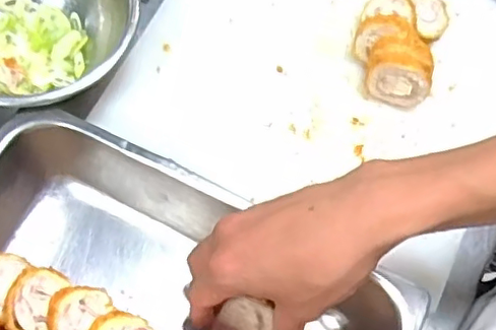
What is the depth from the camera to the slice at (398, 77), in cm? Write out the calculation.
Edges: (398, 38), (398, 108)
Real size across the line of sight ≈ 5.6 cm
Apparent size = 108 - 38 = 70 px
Focal length ≈ 610 px
Distance = focal length × real size / apparent size = 610 × 5.6 / 70 = 48.8 cm
